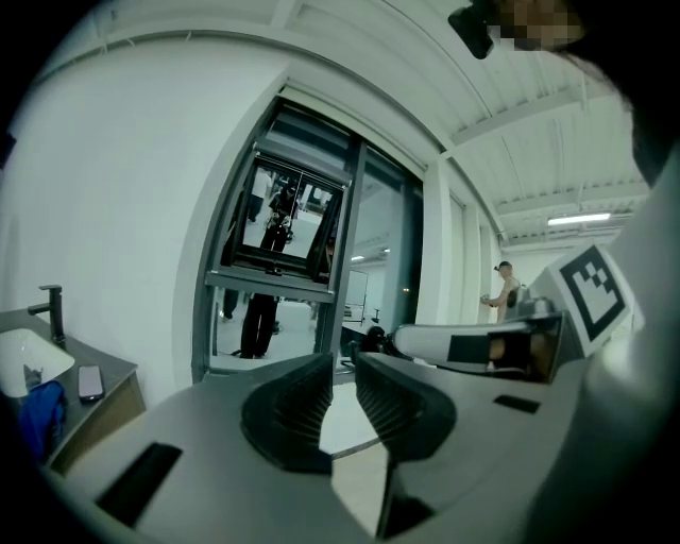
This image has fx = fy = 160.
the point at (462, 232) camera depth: 1.97 m.
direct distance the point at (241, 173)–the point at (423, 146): 1.67 m.
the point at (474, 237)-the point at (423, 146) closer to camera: The point at (423, 146).
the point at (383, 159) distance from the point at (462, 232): 1.53 m.
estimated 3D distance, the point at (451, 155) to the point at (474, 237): 1.15 m.
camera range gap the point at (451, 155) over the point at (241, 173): 0.57 m.
